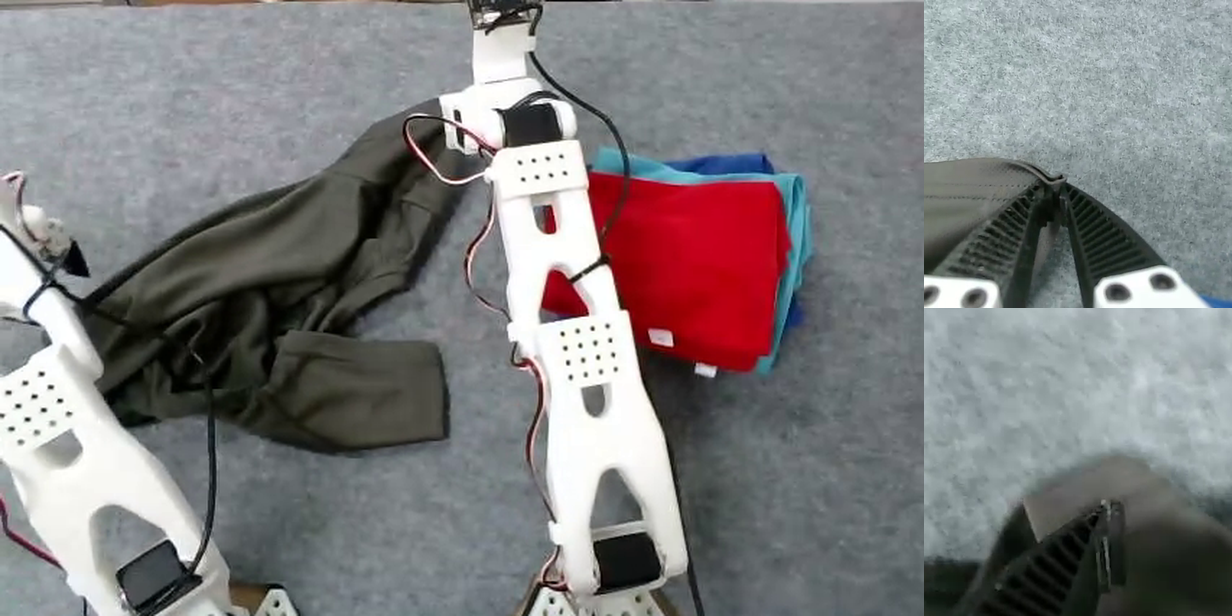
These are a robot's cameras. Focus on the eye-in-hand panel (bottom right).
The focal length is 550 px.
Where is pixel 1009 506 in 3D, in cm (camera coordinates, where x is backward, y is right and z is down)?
(-15.9, -1.9, 1.2)

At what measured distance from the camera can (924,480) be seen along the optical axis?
0.158 m

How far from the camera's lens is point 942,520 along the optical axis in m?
0.165

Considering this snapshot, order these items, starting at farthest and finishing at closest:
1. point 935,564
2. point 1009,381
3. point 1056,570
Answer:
1. point 935,564
2. point 1009,381
3. point 1056,570

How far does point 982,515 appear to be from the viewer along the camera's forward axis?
0.162 m

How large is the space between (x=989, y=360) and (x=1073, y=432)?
2.7 cm

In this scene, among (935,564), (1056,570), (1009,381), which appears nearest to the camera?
(1056,570)

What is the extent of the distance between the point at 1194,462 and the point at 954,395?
0.064 m

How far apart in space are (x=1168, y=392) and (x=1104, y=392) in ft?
0.052

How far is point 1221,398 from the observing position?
5.19 inches

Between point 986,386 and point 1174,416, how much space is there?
47 millimetres

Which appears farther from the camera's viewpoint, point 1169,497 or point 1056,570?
point 1169,497

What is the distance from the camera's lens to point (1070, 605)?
0.100m

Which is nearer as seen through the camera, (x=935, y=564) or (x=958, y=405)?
(x=958, y=405)

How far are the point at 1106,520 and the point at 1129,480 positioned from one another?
0.023 metres

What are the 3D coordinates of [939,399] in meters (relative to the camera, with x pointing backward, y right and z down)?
(-0.144, -0.035, -0.016)

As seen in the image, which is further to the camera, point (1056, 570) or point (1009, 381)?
point (1009, 381)

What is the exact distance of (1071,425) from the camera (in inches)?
5.60

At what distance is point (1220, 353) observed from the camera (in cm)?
12.6

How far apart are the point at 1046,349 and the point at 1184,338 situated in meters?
0.033

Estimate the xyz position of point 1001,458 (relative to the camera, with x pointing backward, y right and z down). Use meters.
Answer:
(-0.151, -0.020, -0.001)

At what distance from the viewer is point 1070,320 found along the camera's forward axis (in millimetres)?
128

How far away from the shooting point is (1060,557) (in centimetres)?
11.4
